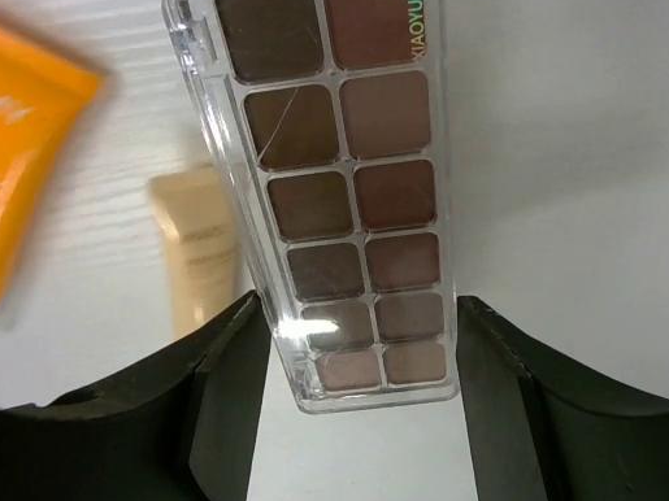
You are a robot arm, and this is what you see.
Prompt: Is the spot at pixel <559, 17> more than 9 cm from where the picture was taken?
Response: yes

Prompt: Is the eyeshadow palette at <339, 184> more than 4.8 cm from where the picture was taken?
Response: yes

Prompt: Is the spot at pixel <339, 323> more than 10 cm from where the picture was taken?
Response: yes

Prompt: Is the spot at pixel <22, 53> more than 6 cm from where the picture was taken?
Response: yes

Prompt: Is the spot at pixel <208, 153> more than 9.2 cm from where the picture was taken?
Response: yes

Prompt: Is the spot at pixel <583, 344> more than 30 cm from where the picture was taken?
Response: no

